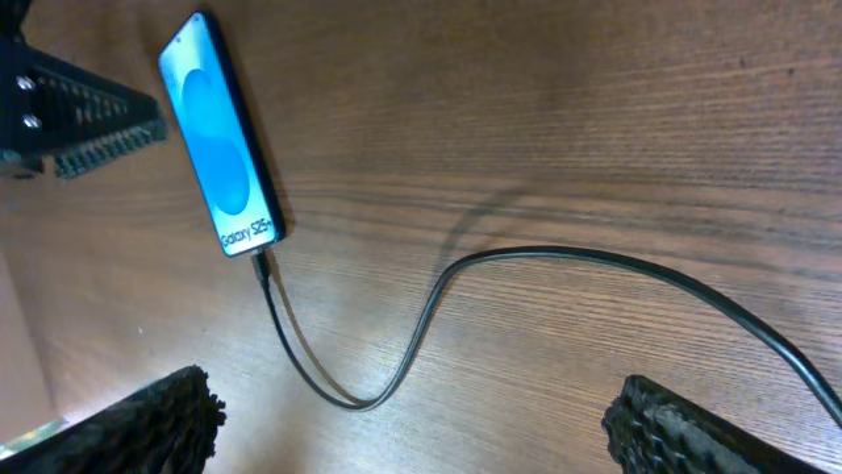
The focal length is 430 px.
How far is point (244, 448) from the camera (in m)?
0.400
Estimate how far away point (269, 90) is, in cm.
26.8
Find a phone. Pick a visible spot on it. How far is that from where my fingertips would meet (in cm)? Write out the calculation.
Where the fingertips would meet: pixel (416, 393), depth: about 9.5 cm
Phone: pixel (194, 63), depth: about 29.0 cm
Ahead = object depth - fingertip depth = 29.0 - 9.5 = 19.5 cm
Right of the fingertips: about -15.3 cm
Down from the fingertips: about -15.3 cm
Distance = sqrt(ahead^2 + right^2 + down^2) = sqrt(19.5^2 + (-15.3)^2 + (-15.3)^2) = 29.1 cm
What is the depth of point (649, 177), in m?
0.163
